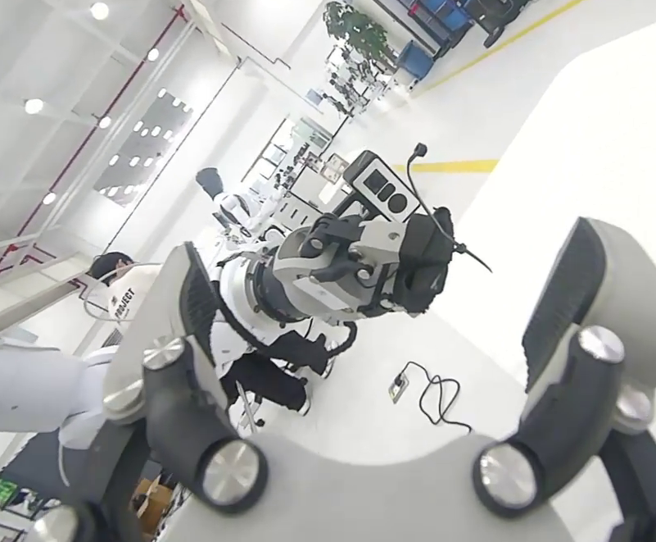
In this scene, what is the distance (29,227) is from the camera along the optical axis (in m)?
6.79

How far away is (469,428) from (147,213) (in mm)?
6759

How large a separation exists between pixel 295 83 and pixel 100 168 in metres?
3.72

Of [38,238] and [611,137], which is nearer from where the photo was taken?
[611,137]

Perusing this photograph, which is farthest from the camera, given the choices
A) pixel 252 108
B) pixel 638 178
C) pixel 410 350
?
pixel 252 108

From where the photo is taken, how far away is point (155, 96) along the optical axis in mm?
6449

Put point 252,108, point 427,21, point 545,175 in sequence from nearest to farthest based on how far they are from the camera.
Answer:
point 545,175 < point 427,21 < point 252,108

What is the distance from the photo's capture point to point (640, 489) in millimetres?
65

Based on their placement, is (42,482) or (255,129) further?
(255,129)

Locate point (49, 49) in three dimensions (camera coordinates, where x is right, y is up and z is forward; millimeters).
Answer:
(-3926, 3213, 5364)

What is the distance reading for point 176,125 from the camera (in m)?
6.55

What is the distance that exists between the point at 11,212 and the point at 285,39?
205.09 inches

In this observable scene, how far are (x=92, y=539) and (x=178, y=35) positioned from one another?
8.00 m

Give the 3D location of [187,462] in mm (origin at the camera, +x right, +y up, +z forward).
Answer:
(-22, -31, 70)

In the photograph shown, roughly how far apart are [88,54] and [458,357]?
720.6cm

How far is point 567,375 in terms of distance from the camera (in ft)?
0.22

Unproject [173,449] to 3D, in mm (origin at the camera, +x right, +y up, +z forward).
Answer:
(-25, -29, 72)

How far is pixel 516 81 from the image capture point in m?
2.39

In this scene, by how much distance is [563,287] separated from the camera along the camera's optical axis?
0.273 ft

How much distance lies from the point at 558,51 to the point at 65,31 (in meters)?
6.56

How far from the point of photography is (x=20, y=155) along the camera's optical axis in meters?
5.99

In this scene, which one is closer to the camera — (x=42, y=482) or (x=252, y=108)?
(x=42, y=482)

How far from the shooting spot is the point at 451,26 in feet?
13.19
